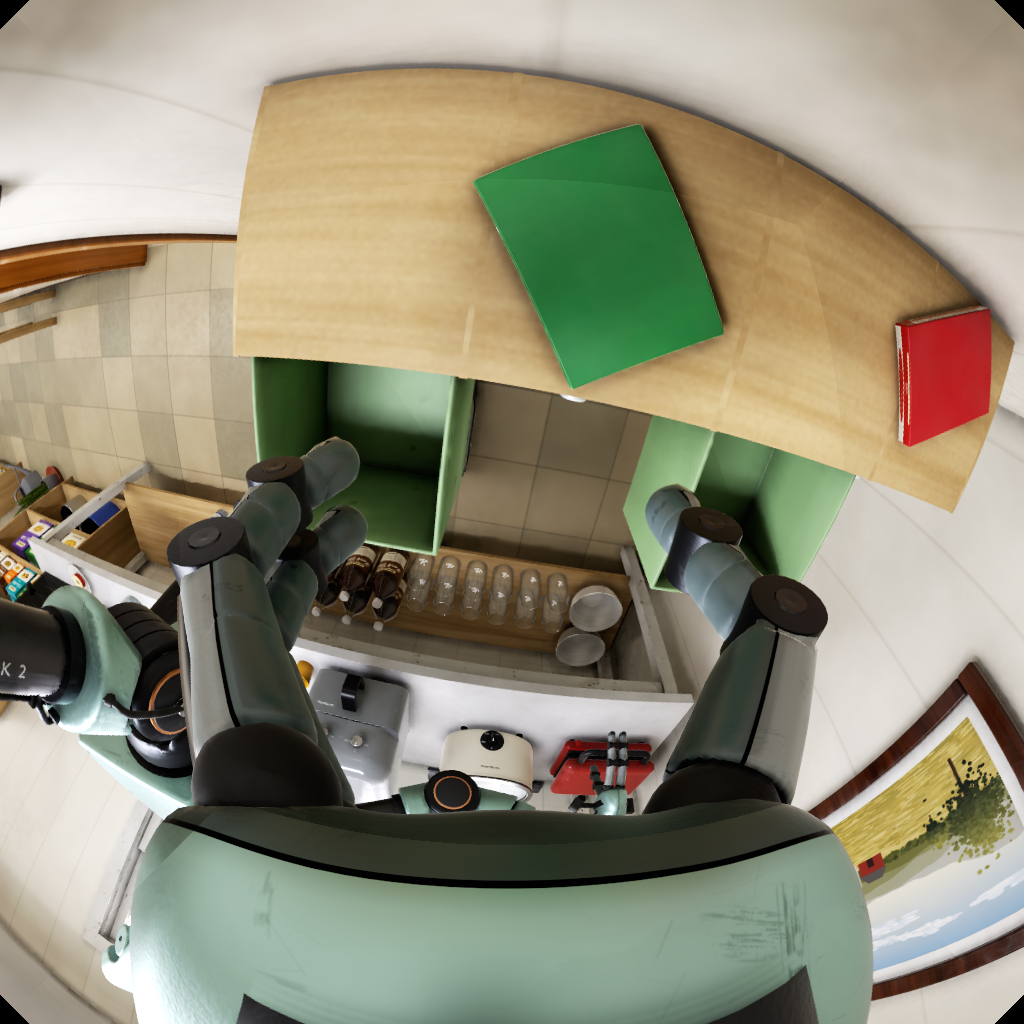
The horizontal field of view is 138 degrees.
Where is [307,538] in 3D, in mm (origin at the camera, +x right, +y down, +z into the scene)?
(-58, 7, 110)

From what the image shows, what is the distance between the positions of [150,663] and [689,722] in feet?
1.131

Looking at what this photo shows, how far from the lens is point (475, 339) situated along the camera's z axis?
6.99 inches

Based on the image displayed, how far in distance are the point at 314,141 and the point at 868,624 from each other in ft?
3.196

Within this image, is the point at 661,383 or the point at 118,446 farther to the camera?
the point at 118,446

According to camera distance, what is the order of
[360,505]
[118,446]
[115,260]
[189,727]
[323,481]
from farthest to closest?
[118,446] → [115,260] → [360,505] → [323,481] → [189,727]

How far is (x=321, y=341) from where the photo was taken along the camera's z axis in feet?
0.584

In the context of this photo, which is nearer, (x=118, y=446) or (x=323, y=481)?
(x=323, y=481)

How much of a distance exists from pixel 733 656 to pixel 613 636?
76.37 inches

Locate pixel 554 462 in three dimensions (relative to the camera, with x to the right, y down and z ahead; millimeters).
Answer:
(171, -199, 1696)

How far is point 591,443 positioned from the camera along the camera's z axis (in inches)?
64.86

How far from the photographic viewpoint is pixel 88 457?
1743 millimetres

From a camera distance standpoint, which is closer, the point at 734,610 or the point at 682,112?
the point at 734,610

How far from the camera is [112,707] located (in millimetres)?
172

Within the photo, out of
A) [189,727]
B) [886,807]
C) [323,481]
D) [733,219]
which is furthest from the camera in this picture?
[886,807]

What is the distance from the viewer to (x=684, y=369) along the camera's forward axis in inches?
7.04

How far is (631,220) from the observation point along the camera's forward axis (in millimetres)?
138

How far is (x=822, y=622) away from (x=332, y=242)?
223 mm

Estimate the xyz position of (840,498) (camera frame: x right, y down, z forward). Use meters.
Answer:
(0.214, -0.009, 0.219)

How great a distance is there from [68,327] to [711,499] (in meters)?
3.121

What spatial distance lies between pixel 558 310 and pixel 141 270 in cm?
235.0

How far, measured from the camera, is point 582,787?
1.172 m

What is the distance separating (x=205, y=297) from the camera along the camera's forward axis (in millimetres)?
1342
